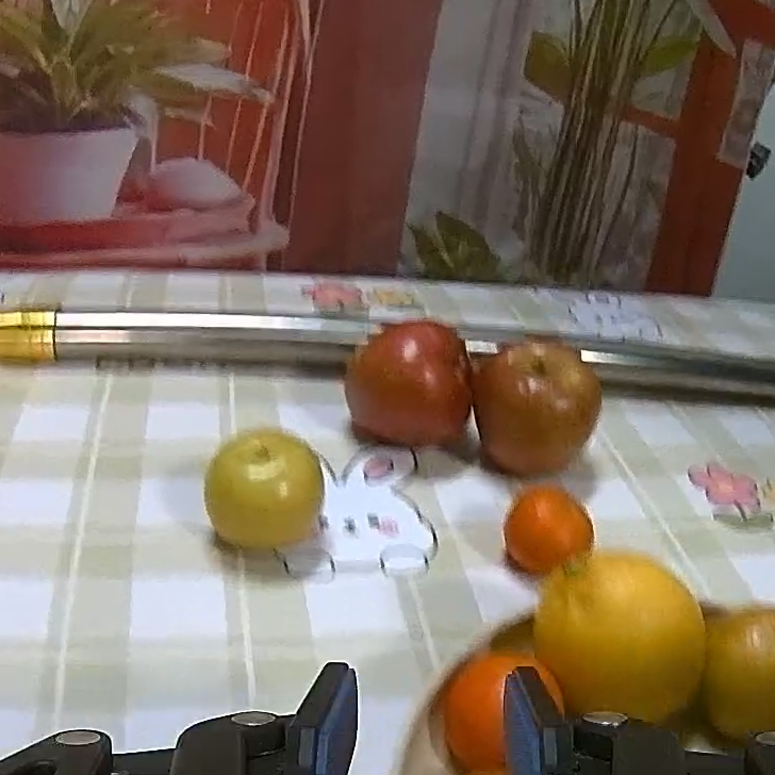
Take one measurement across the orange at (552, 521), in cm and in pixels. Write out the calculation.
Real size: about 3.5 cm
Endpoints: (505, 548), (582, 506)
Apparent size = sqrt((582 - 505)^2 + (548 - 506)^2) = 88 px
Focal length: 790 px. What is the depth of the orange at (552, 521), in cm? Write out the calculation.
Depth = focal length * real size / apparent size = 790 * 3.5 / 88 = 31.4 cm
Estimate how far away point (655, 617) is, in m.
0.223
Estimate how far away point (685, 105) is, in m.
0.723
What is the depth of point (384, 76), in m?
0.638
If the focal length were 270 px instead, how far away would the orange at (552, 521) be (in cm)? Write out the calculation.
Depth = focal length * real size / apparent size = 270 * 3.5 / 88 = 10.7 cm
